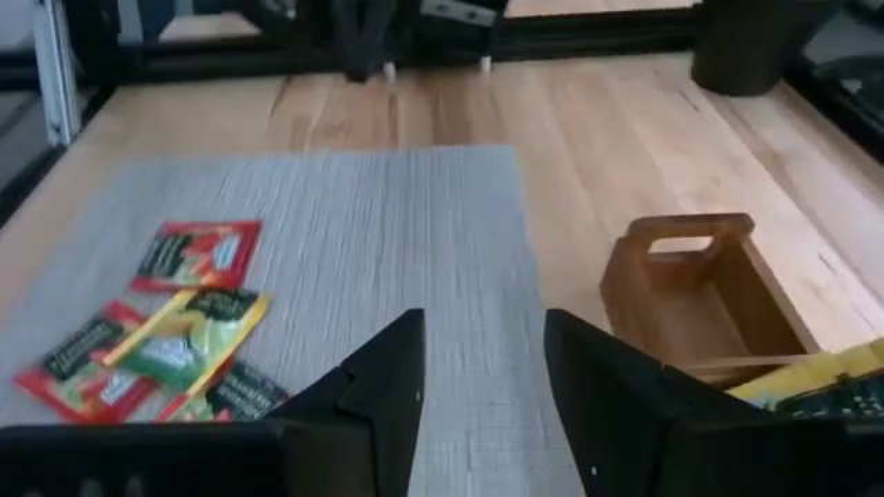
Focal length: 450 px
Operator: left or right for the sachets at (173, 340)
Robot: Left.
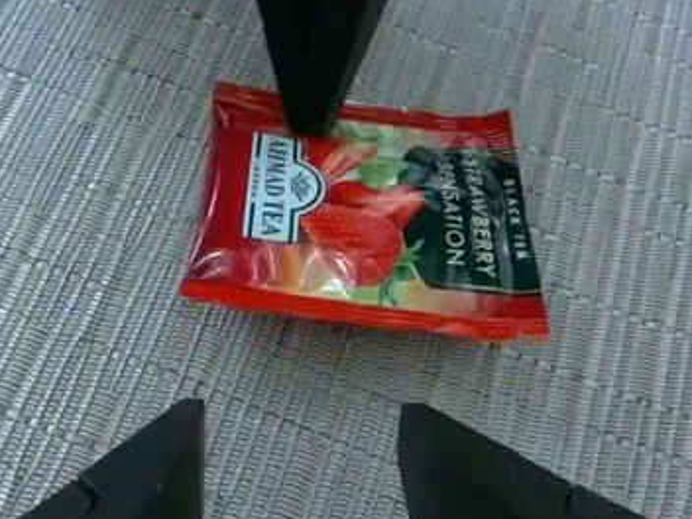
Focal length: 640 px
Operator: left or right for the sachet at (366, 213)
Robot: Right.
